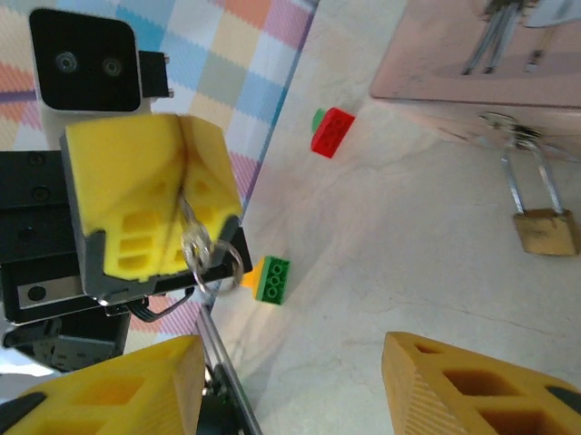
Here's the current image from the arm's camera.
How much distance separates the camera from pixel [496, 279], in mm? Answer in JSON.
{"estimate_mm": 241}
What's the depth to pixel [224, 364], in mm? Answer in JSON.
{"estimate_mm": 600}
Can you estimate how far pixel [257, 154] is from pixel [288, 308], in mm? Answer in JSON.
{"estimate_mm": 426}
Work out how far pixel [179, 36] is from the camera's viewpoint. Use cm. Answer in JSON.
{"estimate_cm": 69.6}
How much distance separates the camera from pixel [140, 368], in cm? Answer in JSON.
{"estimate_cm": 7.3}
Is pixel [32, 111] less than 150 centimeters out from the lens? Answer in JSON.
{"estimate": true}
